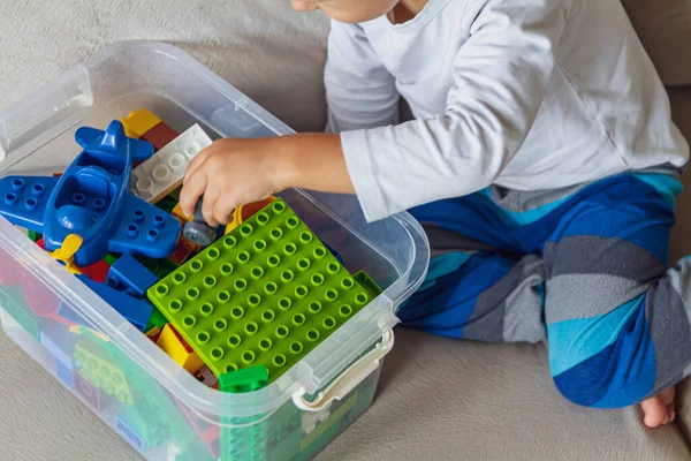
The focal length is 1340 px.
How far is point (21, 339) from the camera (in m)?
1.050
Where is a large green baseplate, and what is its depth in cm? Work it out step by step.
Location: (260, 294)
Endpoints: (166, 317), (348, 273)
Size in pixels = sqrt((348 - 166)^2 + (317 - 273)^2) = 187 px
Physical size ≈ 13.6 cm
Depth = focal length * physical size / size in pixels = 1340 * 13.6 / 187 = 97.5 cm
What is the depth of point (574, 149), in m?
1.073
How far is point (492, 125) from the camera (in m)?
0.919
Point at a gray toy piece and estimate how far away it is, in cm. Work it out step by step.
Location: (198, 228)
Endpoints: (199, 198), (203, 246)
Size in pixels = sqrt((203 - 199)^2 + (246 - 198)^2) = 48 px
Physical size ≈ 3.6 cm
Depth = focal length * physical size / size in pixels = 1340 * 3.6 / 48 = 100.5 cm
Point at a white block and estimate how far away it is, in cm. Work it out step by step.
Location: (168, 165)
Endpoints: (137, 196), (203, 130)
Size in pixels = sqrt((203 - 137)^2 + (196 - 130)^2) = 93 px
Physical size ≈ 7.4 cm
Depth = focal length * physical size / size in pixels = 1340 * 7.4 / 93 = 106.6 cm
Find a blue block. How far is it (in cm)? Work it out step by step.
Location: (122, 303)
Endpoints: (77, 276), (147, 319)
Size in pixels = sqrt((147 - 77)^2 + (319 - 276)^2) = 82 px
Physical size ≈ 6.0 cm
Depth = focal length * physical size / size in pixels = 1340 * 6.0 / 82 = 98.0 cm
